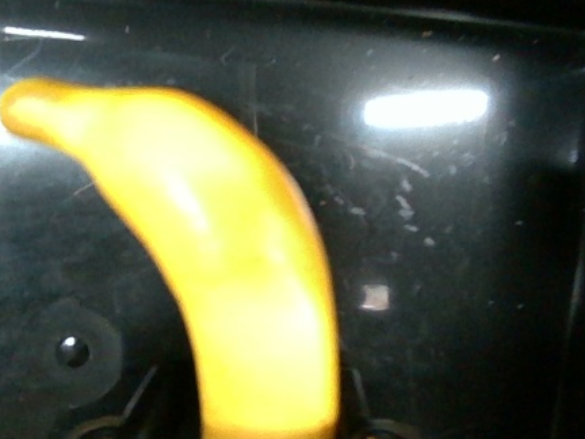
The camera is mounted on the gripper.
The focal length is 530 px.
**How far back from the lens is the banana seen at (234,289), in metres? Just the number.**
0.103

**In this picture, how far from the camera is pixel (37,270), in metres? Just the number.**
0.153

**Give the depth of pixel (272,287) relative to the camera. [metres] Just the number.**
0.104

